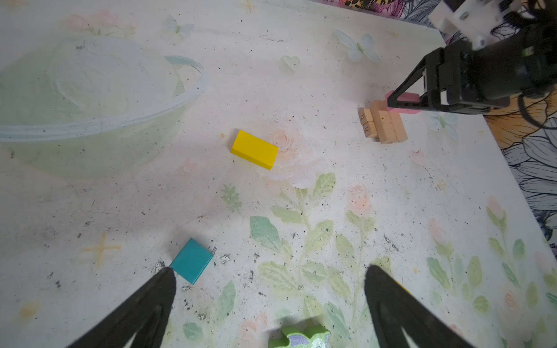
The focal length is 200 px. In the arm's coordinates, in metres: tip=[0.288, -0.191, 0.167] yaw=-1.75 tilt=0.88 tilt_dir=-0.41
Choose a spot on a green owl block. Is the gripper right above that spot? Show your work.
Green owl block: pixel (316, 336)
Going straight down, the gripper lands at: (233, 264)
Offset right in the picture ≈ 0.095 m
Offset up in the picture ≈ -0.070 m
Picture right, in the arm's axes = (cos(yaw), sin(yaw)) = (cos(-1.75), sin(-1.75)) = (-0.178, -0.984)
Picture up, in the arm's axes = (-sin(yaw), cos(yaw)) = (0.984, -0.178)
Move = offset right · picture right + offset up · picture up = 0.095 · (-0.178, -0.984) + (-0.070) · (0.984, -0.178) = (-0.086, -0.081) m
New position = tip + move = (0.288, -0.191) + (-0.086, -0.081) = (0.202, -0.272) m
Distance to move = √((-0.086)² + (-0.081)²) = 0.118 m
Lined up (within 0.02 m)? 0.118 ≥ 0.02, so no
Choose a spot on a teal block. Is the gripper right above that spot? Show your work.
Teal block: pixel (194, 257)
Going straight down, the gripper lands at: (233, 264)
Offset right in the picture ≈ -0.042 m
Offset up in the picture ≈ 0.007 m
Picture right, in the arm's axes = (cos(yaw), sin(yaw)) = (cos(-1.75), sin(-1.75)) = (-0.178, -0.984)
Picture up, in the arm's axes = (-sin(yaw), cos(yaw)) = (0.984, -0.178)
Move = offset right · picture right + offset up · picture up = -0.042 · (-0.178, -0.984) + 0.007 · (0.984, -0.178) = (0.014, 0.040) m
New position = tip + move = (0.288, -0.191) + (0.014, 0.040) = (0.302, -0.151) m
Distance to move = √(0.014² + 0.040²) = 0.042 m
Lined up (within 0.02 m)? 0.042 ≥ 0.02, so no
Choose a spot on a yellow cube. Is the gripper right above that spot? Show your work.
Yellow cube: pixel (250, 148)
Going straight down, the gripper lands at: (233, 264)
Offset right in the picture ≈ 0.012 m
Offset up in the picture ≈ 0.135 m
Picture right, in the arm's axes = (cos(yaw), sin(yaw)) = (cos(-1.75), sin(-1.75)) = (-0.178, -0.984)
Picture up, in the arm's axes = (-sin(yaw), cos(yaw)) = (0.984, -0.178)
Move = offset right · picture right + offset up · picture up = 0.012 · (-0.178, -0.984) + 0.135 · (0.984, -0.178) = (0.131, -0.036) m
New position = tip + move = (0.288, -0.191) + (0.131, -0.036) = (0.419, -0.227) m
Distance to move = √(0.131² + (-0.036)²) = 0.136 m
Lined up (within 0.02 m)? 0.136 ≥ 0.02, so no
